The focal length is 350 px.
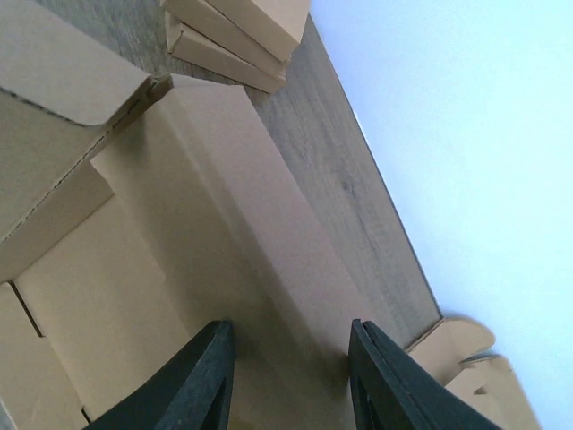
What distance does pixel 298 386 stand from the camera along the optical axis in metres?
0.087

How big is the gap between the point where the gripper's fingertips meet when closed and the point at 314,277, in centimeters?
1.9

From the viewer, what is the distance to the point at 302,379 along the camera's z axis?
3.41 inches

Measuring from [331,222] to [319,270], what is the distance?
12.81 inches

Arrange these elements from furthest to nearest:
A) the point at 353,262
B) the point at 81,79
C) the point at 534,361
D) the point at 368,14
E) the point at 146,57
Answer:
the point at 368,14 > the point at 534,361 > the point at 353,262 > the point at 146,57 > the point at 81,79

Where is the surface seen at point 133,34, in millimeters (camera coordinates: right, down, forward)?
(-150, -179, 344)

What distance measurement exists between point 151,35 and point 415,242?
453 millimetres

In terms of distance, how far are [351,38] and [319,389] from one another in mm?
603

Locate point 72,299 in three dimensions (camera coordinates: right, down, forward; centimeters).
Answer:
(-9.8, 3.9, 16.1)

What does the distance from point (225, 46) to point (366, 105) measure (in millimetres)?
289

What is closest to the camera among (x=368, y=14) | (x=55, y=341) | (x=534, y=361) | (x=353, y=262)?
(x=55, y=341)

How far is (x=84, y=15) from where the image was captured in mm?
317

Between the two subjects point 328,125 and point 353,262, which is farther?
point 328,125

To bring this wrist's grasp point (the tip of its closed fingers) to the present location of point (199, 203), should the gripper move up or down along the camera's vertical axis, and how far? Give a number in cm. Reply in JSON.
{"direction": "up", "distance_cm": 3.7}

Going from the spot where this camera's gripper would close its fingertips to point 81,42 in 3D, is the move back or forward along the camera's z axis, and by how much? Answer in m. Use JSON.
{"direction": "back", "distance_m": 0.026}

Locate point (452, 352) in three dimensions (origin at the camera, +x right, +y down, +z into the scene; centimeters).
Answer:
(22.4, 18.4, 46.4)

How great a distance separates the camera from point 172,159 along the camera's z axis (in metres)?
0.086

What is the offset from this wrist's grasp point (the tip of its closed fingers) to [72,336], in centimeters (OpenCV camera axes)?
(-10.4, 2.4, 7.2)

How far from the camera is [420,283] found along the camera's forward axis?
0.495 meters

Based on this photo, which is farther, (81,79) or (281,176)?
(281,176)

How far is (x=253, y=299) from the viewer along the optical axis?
0.087 metres

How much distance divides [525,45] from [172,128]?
0.484 m

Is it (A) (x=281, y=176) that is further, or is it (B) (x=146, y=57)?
(B) (x=146, y=57)

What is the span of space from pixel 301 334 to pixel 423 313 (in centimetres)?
44.2

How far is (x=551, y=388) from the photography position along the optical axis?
1.451ft

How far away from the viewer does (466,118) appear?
1.530 feet

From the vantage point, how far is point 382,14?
0.531 meters
